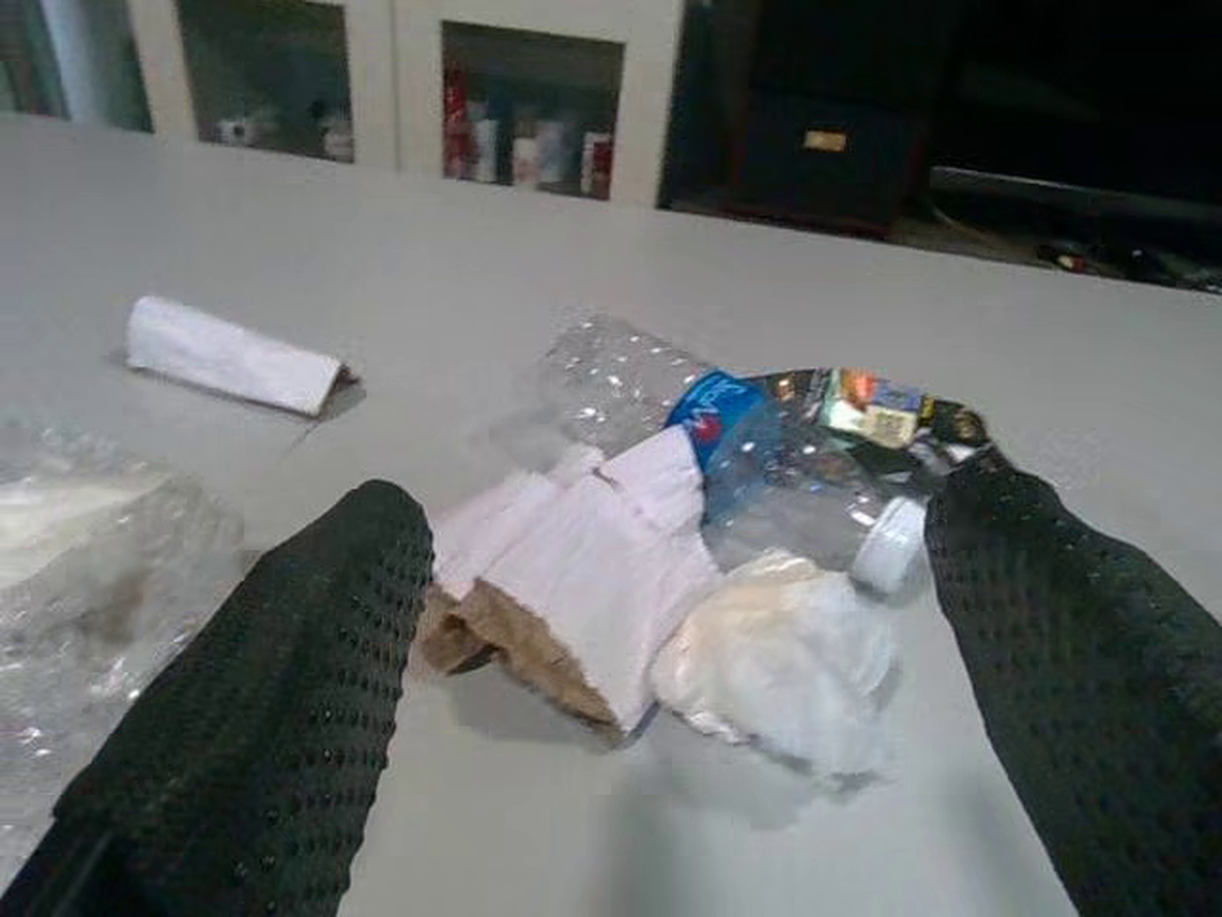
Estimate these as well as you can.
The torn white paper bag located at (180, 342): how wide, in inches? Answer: approx. 1.1 inches
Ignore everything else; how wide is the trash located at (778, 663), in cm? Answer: approx. 5.3 centimeters
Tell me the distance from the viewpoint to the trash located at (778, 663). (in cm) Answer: approx. 19.3 centimeters
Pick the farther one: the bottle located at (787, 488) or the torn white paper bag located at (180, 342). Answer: the torn white paper bag
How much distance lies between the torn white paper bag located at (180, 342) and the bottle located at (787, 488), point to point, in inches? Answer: approx. 10.1 inches
